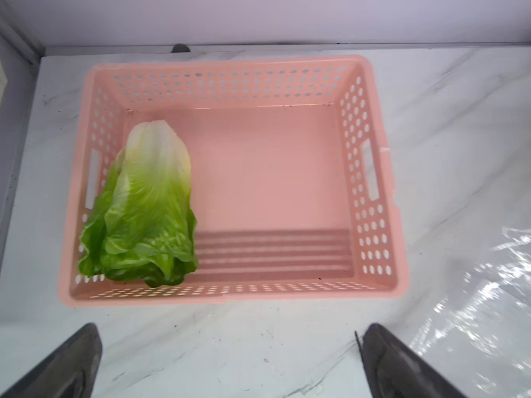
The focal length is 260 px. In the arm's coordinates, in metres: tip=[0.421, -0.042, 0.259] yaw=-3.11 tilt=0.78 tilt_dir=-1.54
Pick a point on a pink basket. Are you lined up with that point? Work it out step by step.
Pink basket: pixel (232, 295)
Where the gripper would land if lowered straight down: (237, 303)
Error right in the picture ≈ -0.005 m
Error up in the picture ≈ 0.006 m
Picture right, in the arm's axes = (cos(yaw), sin(yaw)) = (cos(-3.11), sin(-3.11)) = (-1.000, -0.032)
Picture up, in the arm's axes = (-sin(yaw), cos(yaw)) = (0.032, -1.000)
Move = error right · picture right + error up · picture up = -0.005 · (-1.000, -0.032) + 0.006 · (0.032, -1.000) = (0.005, -0.006) m
Target = tip + move = (0.421, -0.042) + (0.005, -0.006) = (0.426, -0.048) m
Distance to move = √(0.005² + (-0.006)²) = 0.008 m
Lined up (within 0.02 m)? 0.008 < 0.02, so yes
